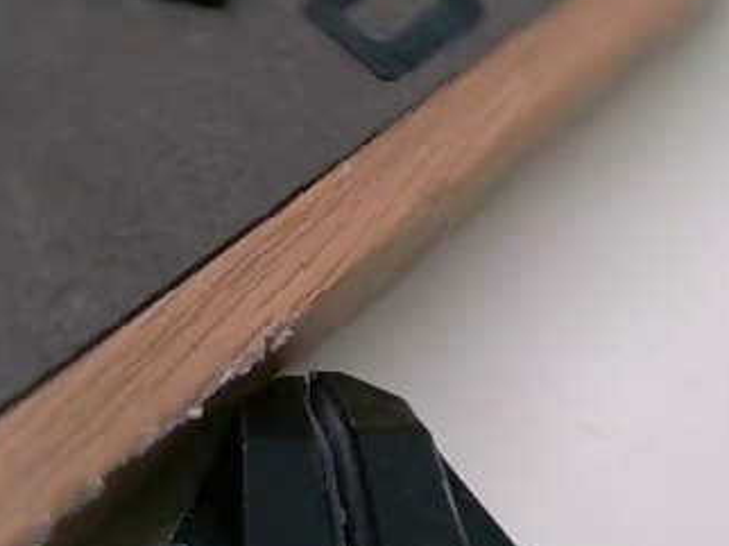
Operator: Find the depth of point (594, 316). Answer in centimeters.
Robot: 12.3 cm
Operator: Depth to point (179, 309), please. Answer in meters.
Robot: 0.081 m
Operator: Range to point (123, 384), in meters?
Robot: 0.075 m
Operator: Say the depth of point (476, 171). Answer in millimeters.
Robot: 103 mm
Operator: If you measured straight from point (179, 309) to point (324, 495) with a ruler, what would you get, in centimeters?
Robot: 2.3 cm
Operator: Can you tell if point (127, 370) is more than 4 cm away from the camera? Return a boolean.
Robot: true
